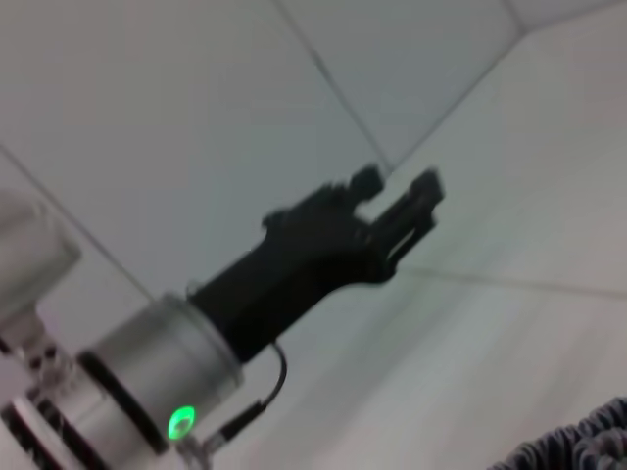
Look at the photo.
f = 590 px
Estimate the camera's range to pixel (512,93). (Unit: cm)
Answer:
81.6 cm
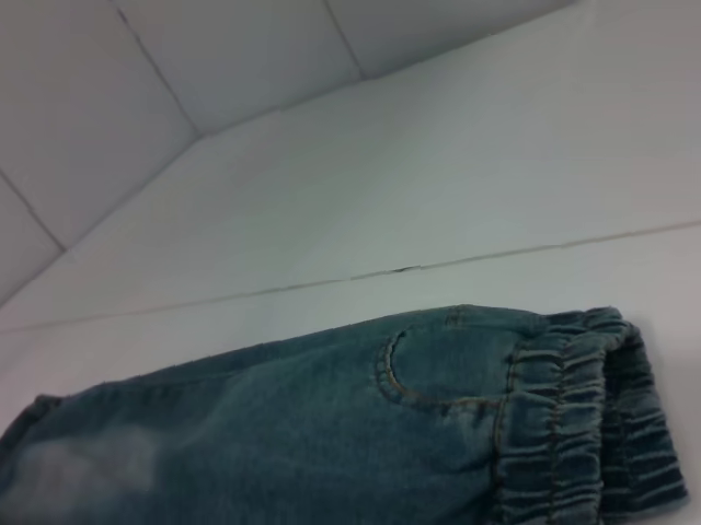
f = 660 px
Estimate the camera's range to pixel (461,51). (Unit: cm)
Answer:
96.2 cm
